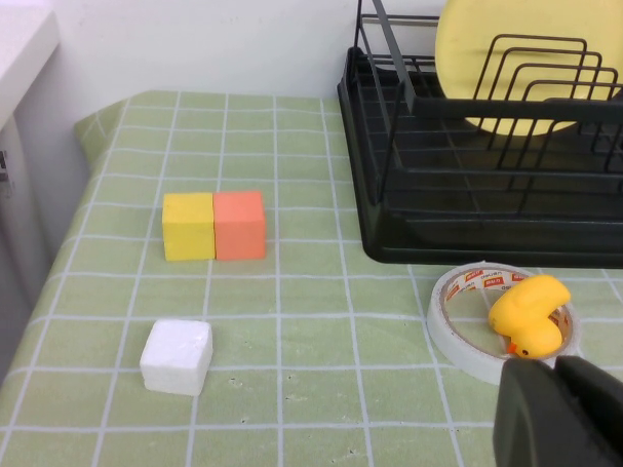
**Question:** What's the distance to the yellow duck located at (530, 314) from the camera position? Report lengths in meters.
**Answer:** 0.399 m

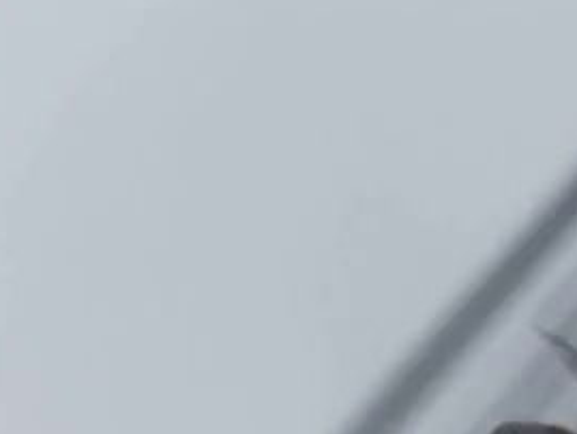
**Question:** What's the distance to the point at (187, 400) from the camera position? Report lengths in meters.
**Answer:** 0.557 m

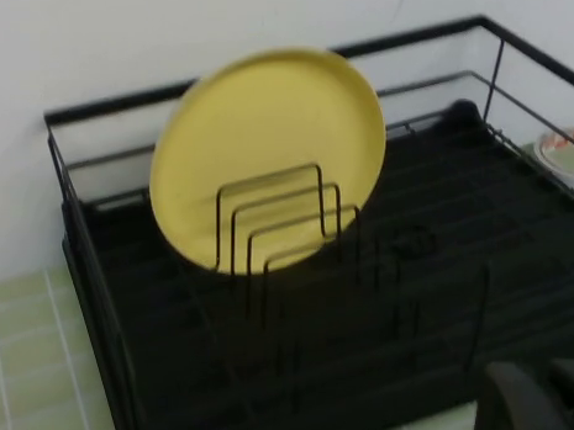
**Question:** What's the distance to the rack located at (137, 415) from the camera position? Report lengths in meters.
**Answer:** 0.457 m

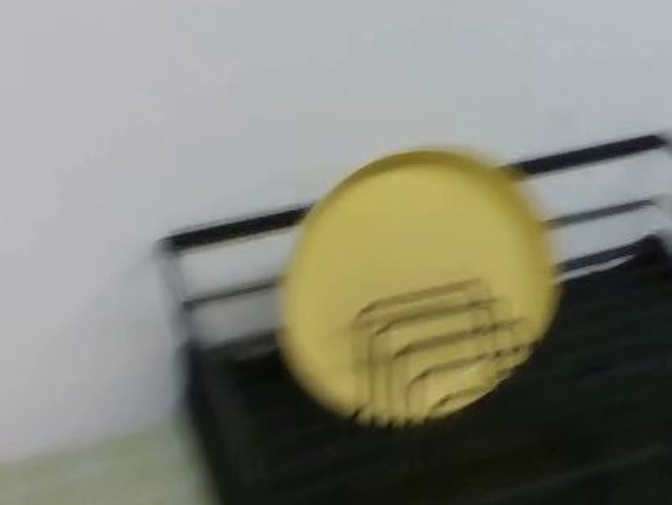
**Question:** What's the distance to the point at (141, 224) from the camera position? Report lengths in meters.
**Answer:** 0.736 m

